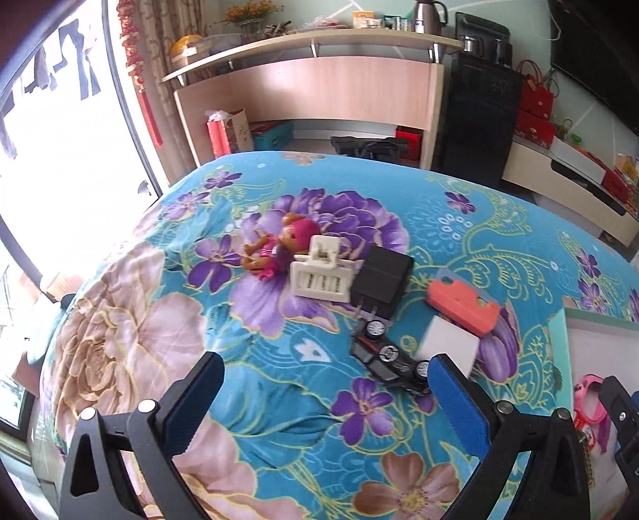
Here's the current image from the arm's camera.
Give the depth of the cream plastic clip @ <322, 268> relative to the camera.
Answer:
19.3 cm
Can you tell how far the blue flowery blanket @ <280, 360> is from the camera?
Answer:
17.9 cm
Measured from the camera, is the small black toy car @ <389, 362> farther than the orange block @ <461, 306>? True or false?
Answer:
False
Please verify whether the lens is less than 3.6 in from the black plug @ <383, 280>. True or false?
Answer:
False
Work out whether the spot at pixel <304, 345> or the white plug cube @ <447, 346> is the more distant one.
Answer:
The spot at pixel <304, 345>
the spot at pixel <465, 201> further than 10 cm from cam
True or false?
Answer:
True
